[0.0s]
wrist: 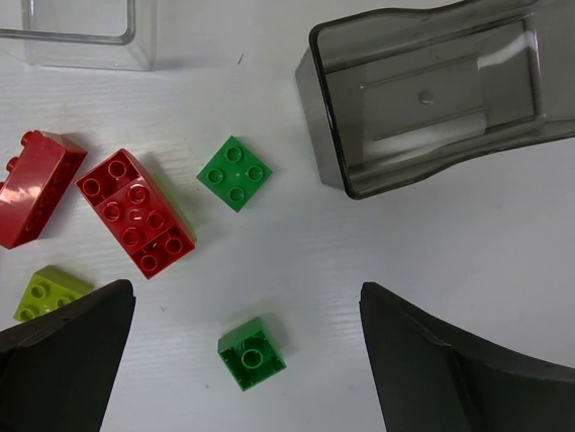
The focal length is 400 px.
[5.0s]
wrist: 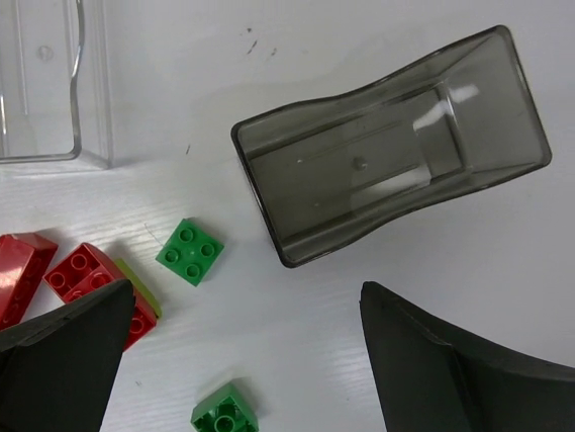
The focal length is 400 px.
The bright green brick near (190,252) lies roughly 11 centimeters from the fingertips.
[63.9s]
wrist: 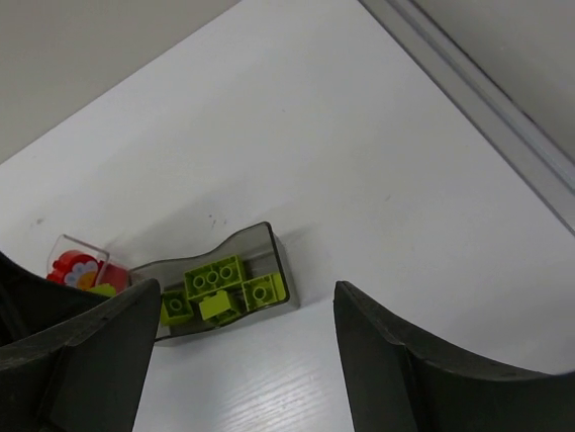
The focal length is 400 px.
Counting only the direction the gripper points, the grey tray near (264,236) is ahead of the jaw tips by 18 centimeters.
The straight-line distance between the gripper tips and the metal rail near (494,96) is 41 centimeters.
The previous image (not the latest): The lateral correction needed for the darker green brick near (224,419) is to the left.
